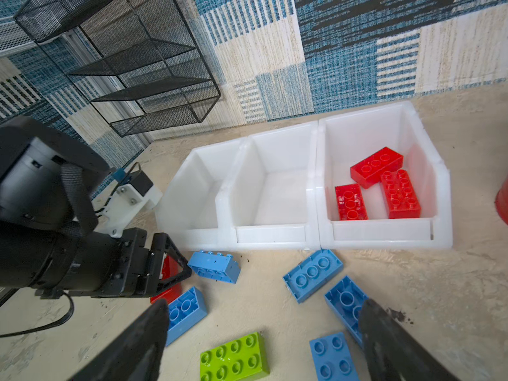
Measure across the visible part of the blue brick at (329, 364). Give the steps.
Physical size: about 3.1 cm
Opposite edges: (315, 369), (351, 359)
Size in the image = sqrt((351 - 315)^2 + (369 - 359)^2) = 37 px
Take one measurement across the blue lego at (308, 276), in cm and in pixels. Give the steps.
Physical size: about 6.5 cm
Opposite edges: (290, 291), (335, 255)
Size in the image = sqrt((335 - 290)^2 + (291 - 255)^2) = 58 px
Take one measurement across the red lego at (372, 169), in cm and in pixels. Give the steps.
Physical size: about 6.9 cm
Opposite edges: (354, 180), (399, 154)
Size in the image = sqrt((399 - 354)^2 + (180 - 154)^2) = 52 px
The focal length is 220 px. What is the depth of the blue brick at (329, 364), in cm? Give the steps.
Distance = focal length * physical size / size in the image = 220 * 3.1 / 37 = 18.4 cm
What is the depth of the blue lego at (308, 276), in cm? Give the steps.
Distance = focal length * physical size / size in the image = 220 * 6.5 / 58 = 24.7 cm
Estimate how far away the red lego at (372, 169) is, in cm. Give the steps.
Distance = focal length * physical size / size in the image = 220 * 6.9 / 52 = 29.2 cm
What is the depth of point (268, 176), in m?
0.41
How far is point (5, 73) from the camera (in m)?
0.53
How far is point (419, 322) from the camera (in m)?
0.20
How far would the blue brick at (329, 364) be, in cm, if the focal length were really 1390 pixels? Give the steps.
Distance = focal length * physical size / size in the image = 1390 * 3.1 / 37 = 116.5 cm
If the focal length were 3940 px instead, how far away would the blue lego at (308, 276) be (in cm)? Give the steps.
Distance = focal length * physical size / size in the image = 3940 * 6.5 / 58 = 441.6 cm
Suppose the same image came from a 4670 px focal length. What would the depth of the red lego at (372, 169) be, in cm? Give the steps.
Distance = focal length * physical size / size in the image = 4670 * 6.9 / 52 = 619.7 cm
